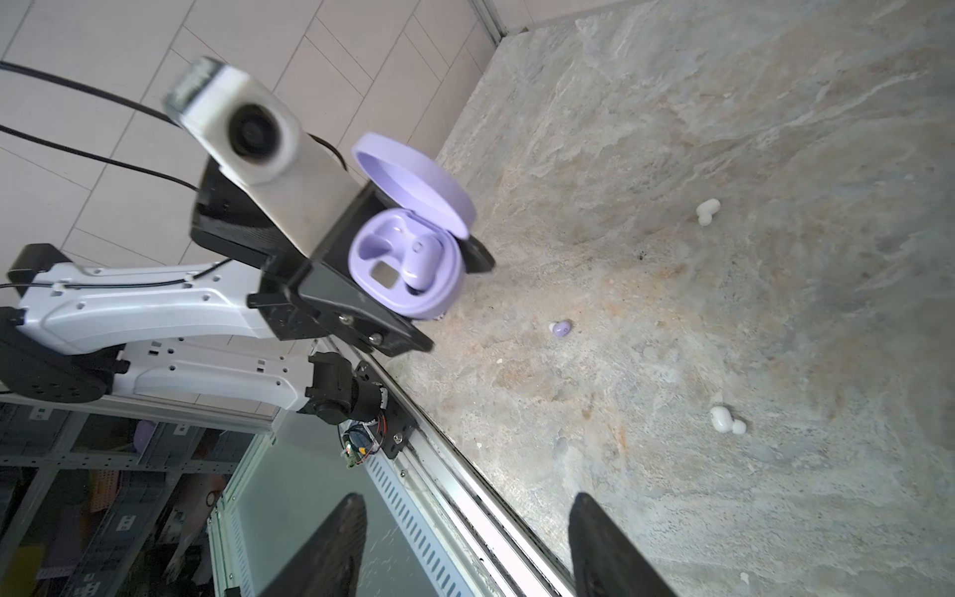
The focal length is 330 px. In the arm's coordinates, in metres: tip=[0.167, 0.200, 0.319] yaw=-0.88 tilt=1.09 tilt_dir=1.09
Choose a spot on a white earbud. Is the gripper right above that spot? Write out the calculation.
White earbud: pixel (726, 419)
Spot straight below the gripper: (652, 512)
Error right in the picture ≈ 0.080 m
Error up in the picture ≈ 0.067 m
Picture right, in the arm's axes = (cos(yaw), sin(yaw)) = (cos(-0.88), sin(-0.88)) = (0.637, -0.771)
Picture up, in the arm's axes = (-sin(yaw), cos(yaw)) = (0.771, 0.637)
Move = error right × picture right + error up × picture up = 0.080 × (0.637, -0.771) + 0.067 × (0.771, 0.637) = (0.103, -0.019) m
Target = tip + move = (0.167, 0.200) + (0.103, -0.019) = (0.270, 0.181) m
Length of the move = √(0.103² + (-0.019)²) = 0.105 m
Lined up (within 0.02 m)? 0.105 ≥ 0.02, so no
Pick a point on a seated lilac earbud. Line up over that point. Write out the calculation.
Seated lilac earbud: pixel (421, 259)
Spot straight below the gripper: (652, 512)
Error right in the picture ≈ -0.012 m
Error up in the picture ≈ 0.085 m
Picture right, in the arm's axes = (cos(yaw), sin(yaw)) = (cos(-0.88), sin(-0.88)) = (0.637, -0.771)
Picture up, in the arm's axes = (-sin(yaw), cos(yaw)) = (0.771, 0.637)
Move = error right × picture right + error up × picture up = -0.012 × (0.637, -0.771) + 0.085 × (0.771, 0.637) = (0.058, 0.063) m
Target = tip + move = (0.167, 0.200) + (0.058, 0.063) = (0.225, 0.263) m
Length of the move = √(0.058² + 0.063²) = 0.086 m
Already lined up (within 0.02 m)? 0.086 ≥ 0.02, so no
